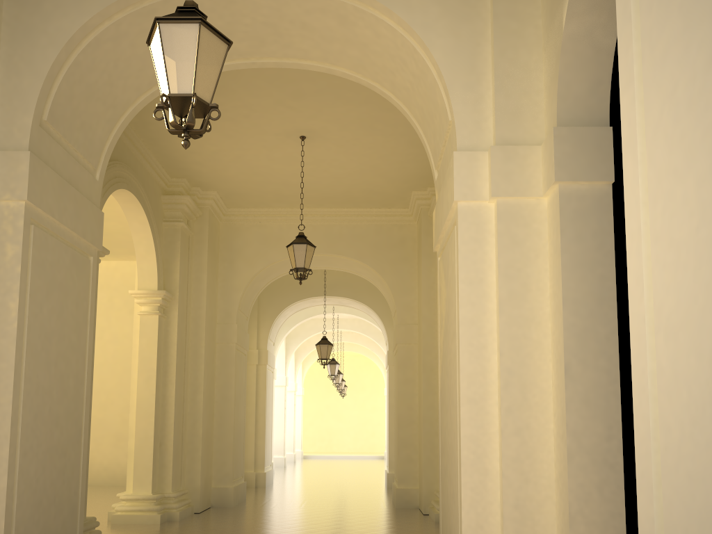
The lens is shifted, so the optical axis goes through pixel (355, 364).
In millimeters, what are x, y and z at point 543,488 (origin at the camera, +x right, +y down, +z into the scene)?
(1443, 958, 4690)

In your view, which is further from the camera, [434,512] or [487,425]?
[434,512]

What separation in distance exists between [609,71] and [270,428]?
1552 centimetres

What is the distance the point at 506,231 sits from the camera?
4.91m

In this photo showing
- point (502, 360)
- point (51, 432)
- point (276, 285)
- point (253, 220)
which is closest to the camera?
point (502, 360)

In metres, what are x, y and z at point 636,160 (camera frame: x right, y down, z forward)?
(0.81, -0.59, 1.75)

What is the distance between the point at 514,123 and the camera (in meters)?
5.00

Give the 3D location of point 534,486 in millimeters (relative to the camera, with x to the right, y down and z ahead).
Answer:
(1375, 942, 4693)

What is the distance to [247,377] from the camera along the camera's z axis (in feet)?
58.6

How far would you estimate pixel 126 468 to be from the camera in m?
17.7

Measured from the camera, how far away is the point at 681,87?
4.95ft

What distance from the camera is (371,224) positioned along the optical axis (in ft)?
45.2

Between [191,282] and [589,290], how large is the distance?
9648mm

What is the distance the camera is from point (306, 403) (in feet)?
131

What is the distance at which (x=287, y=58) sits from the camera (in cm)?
654

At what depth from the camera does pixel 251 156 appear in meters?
11.0

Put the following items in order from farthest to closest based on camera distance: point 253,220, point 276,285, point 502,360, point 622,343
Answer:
point 276,285, point 253,220, point 502,360, point 622,343

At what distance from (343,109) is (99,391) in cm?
1224

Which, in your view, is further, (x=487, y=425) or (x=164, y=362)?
(x=164, y=362)

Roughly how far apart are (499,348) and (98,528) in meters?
8.26

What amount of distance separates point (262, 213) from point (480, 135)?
365 inches

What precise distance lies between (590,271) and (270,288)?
14421 mm

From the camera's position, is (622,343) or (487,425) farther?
(487,425)
